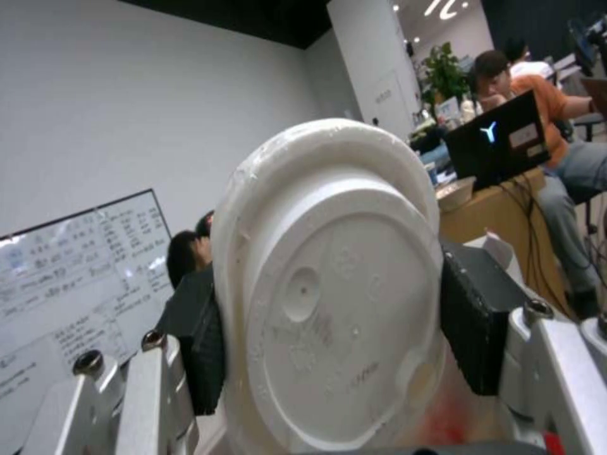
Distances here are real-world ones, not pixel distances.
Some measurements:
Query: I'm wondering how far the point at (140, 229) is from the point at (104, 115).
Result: Around 0.77 m, point to point.
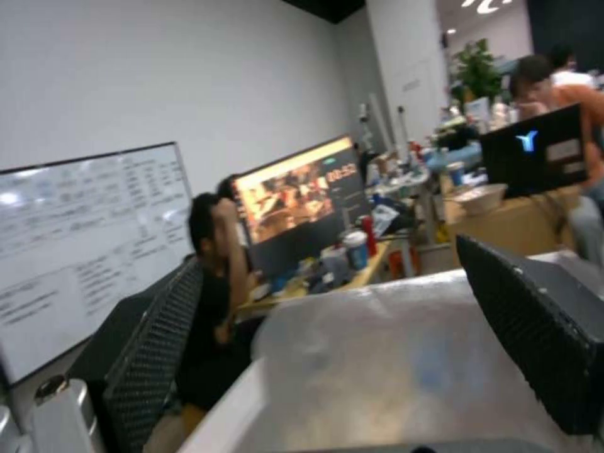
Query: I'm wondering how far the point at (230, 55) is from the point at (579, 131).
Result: Around 3.16 m, point to point.
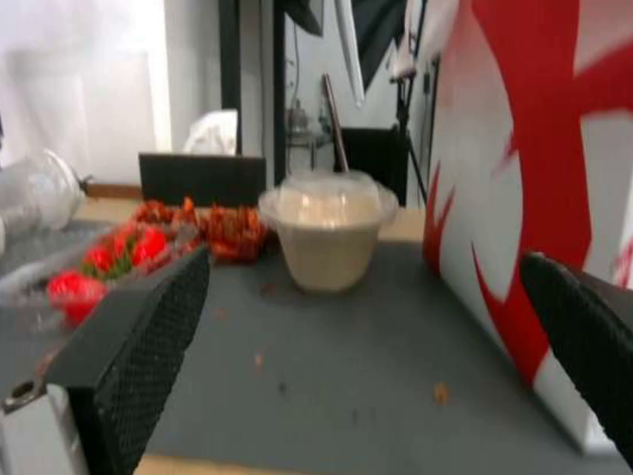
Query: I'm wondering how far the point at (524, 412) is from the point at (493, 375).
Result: Around 0.03 m, point to point.
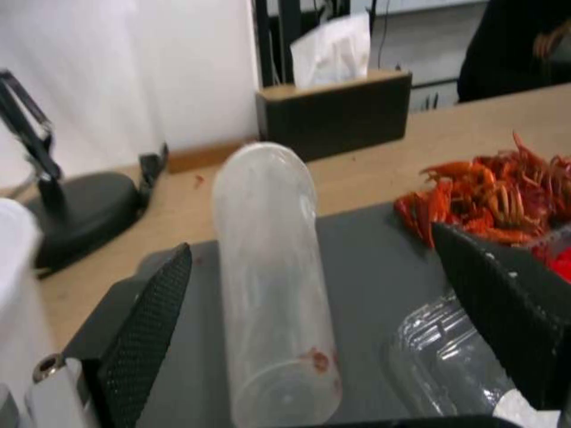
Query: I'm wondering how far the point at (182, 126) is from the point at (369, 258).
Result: Around 0.32 m, point to point.
